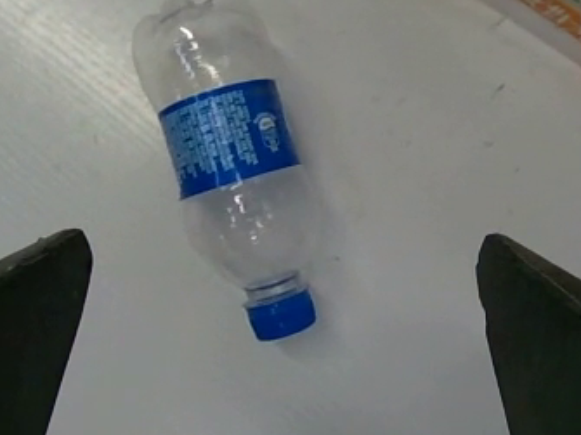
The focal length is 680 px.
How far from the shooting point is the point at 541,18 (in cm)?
35.2

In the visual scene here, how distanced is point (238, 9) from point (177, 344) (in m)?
0.172

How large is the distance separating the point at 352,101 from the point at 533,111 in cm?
9.6

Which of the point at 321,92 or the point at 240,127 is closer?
the point at 240,127

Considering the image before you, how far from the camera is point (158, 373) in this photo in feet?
1.127

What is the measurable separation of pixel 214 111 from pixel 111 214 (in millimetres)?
89

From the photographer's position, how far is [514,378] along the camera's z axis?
0.408ft

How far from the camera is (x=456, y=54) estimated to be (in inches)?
13.78

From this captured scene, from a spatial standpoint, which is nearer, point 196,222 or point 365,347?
point 196,222

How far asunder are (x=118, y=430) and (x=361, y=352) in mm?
125

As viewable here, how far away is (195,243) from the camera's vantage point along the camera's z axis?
0.319 m

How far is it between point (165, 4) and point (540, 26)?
0.648 ft

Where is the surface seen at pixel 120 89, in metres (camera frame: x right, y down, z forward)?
(-0.086, -0.065, 0.342)

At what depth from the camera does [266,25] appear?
345mm

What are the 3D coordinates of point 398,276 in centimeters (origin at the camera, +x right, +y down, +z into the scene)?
(5.5, 2.9, 34.9)

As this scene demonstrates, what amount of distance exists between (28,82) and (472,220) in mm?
236

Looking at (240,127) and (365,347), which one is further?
(365,347)

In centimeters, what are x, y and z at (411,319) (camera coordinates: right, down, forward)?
(6.2, 5.1, 34.9)

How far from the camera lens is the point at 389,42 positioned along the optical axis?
0.348 meters

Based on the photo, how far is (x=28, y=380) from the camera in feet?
0.403

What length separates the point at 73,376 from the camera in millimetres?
342
